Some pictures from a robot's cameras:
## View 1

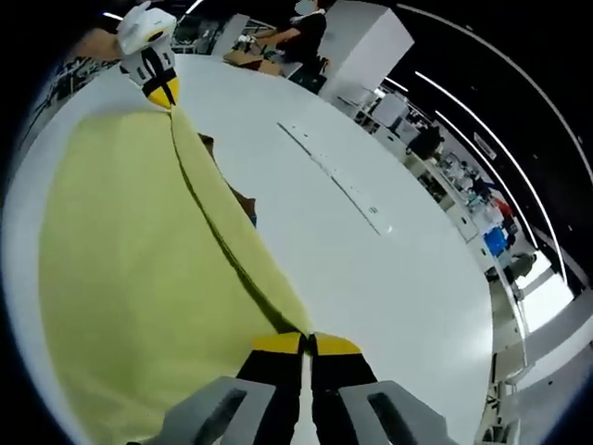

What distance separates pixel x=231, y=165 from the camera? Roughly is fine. 20 cm
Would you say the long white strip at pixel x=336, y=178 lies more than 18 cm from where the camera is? yes
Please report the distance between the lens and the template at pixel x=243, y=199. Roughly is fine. 17 cm
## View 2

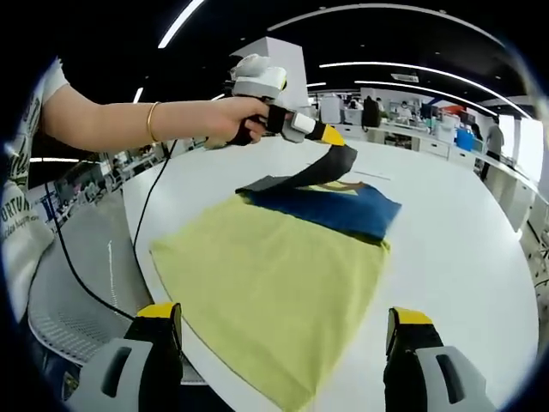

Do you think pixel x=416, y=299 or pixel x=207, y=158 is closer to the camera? pixel x=416, y=299
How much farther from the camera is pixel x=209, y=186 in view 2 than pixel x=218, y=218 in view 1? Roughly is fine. 39 cm
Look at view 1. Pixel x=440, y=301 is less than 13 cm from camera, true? no
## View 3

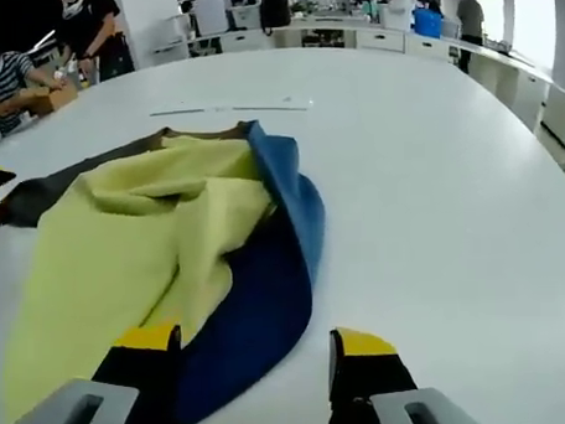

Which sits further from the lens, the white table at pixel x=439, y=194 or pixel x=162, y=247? the white table at pixel x=439, y=194
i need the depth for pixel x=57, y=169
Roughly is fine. 32 cm
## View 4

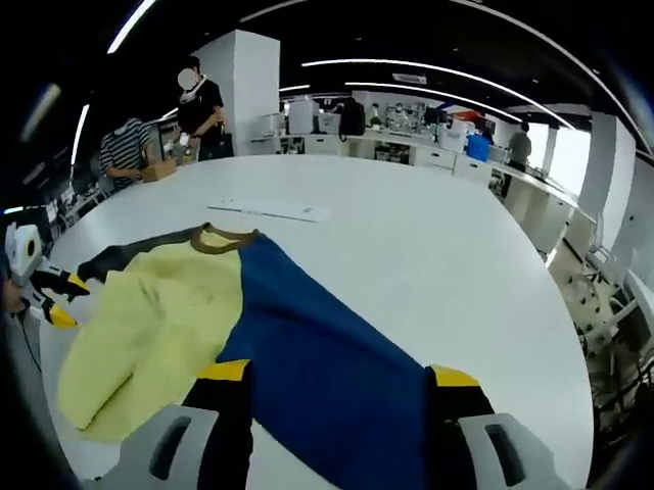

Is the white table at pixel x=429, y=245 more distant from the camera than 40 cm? no
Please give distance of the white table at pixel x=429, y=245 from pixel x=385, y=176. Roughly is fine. 38 cm
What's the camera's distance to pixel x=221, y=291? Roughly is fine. 20 cm
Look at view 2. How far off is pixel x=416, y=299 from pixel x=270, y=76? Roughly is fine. 32 cm
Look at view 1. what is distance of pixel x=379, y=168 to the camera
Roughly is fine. 46 cm
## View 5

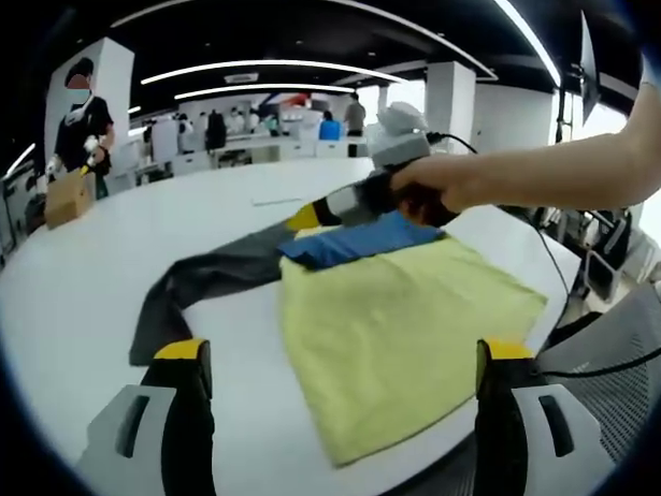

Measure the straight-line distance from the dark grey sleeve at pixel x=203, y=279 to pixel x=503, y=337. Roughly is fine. 39 cm
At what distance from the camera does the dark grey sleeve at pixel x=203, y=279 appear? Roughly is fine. 27 cm
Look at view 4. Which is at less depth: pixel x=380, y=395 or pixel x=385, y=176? pixel x=380, y=395
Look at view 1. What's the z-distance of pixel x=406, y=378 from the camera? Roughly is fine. 13 cm
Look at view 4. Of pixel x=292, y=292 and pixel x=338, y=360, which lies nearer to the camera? pixel x=338, y=360
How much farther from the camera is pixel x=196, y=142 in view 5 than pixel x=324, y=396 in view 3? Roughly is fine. 175 cm
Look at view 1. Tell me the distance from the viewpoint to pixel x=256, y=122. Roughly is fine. 30 cm
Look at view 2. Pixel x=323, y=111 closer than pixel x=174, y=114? no
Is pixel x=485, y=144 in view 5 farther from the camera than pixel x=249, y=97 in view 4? yes
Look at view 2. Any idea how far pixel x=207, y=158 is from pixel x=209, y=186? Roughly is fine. 56 cm
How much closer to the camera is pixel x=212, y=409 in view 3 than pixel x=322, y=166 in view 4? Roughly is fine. 56 cm
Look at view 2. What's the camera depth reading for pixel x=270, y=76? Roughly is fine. 18 cm
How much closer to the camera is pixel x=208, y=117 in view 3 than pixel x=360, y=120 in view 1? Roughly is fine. 176 cm
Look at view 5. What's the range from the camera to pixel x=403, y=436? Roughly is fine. 13 cm
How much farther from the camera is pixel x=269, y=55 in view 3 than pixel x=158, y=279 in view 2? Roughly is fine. 46 cm
